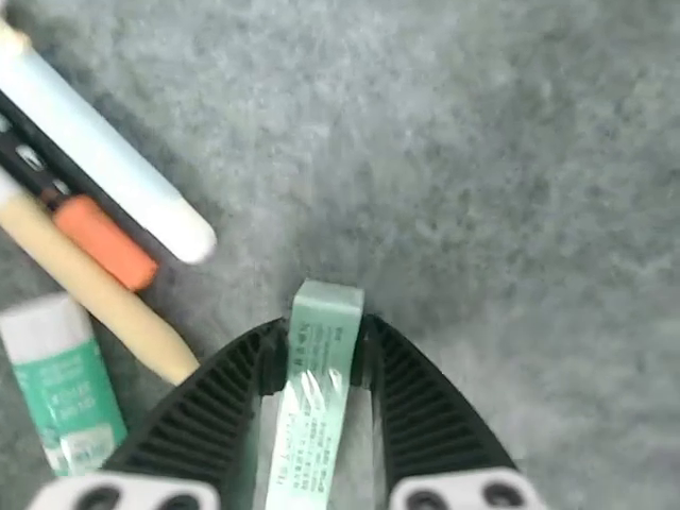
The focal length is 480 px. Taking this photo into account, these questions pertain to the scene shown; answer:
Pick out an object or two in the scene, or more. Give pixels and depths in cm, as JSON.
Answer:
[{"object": "pens", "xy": [101, 213], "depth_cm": 12.2}]

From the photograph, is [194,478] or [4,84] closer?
[194,478]

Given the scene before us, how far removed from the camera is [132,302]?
0.121 meters

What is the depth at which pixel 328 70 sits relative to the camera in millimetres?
116

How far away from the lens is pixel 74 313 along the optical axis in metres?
0.122

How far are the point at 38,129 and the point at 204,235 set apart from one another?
0.052 metres

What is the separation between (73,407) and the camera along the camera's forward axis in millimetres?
121

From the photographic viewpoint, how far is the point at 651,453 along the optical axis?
0.125 metres

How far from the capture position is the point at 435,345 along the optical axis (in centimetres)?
12.6

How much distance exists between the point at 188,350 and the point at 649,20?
136mm

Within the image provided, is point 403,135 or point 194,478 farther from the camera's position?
point 403,135

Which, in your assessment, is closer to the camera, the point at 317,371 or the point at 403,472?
the point at 403,472

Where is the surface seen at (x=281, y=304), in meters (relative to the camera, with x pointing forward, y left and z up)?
(0.128, 0.019, -0.013)

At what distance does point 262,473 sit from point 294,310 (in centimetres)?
5.4

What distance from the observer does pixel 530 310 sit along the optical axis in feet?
0.399

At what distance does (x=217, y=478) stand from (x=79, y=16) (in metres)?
0.115

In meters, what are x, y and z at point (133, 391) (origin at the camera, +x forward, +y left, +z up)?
(0.137, 0.062, -0.039)

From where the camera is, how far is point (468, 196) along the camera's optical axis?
118 millimetres
